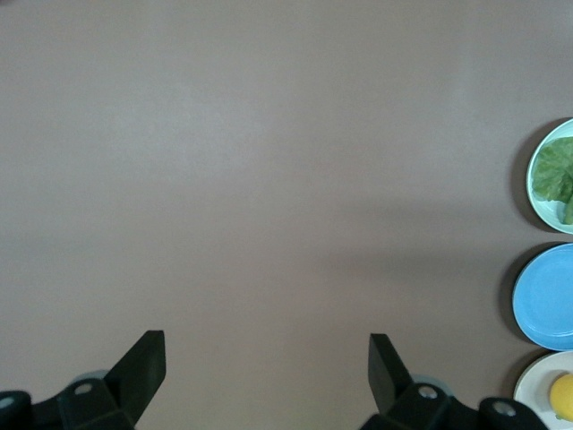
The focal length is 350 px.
**Question:** Point to the lettuce. If it isn't there, say 'skip'.
**Answer:** (555, 175)

